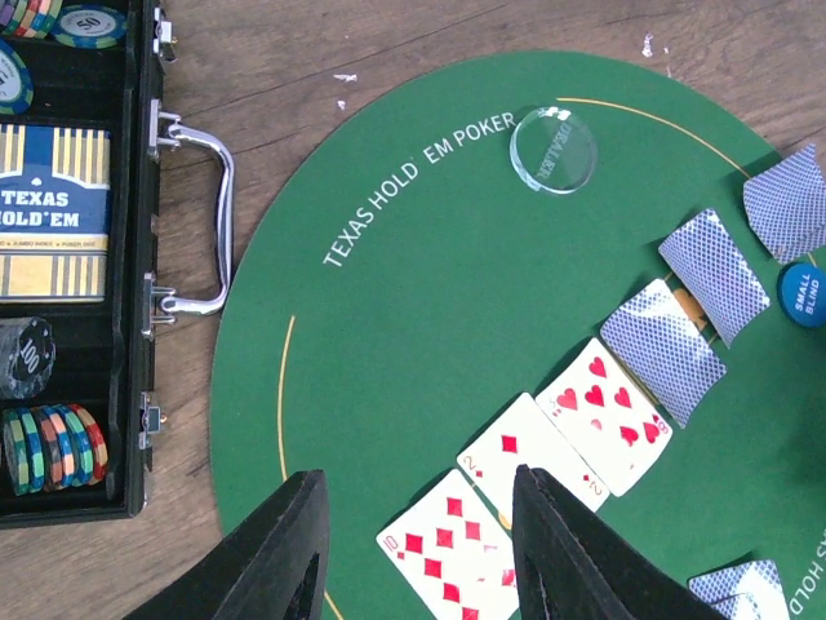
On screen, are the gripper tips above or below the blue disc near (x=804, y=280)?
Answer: below
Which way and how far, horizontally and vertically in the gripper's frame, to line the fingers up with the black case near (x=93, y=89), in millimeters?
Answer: left: 182; up: 68
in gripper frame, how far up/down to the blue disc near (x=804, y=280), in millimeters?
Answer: down: 64
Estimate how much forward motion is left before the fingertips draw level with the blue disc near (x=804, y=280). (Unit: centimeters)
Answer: 28.0
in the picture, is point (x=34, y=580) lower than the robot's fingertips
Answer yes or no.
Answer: yes
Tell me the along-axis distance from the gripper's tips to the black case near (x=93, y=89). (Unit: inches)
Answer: 9.2
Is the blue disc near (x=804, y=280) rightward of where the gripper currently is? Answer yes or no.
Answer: yes
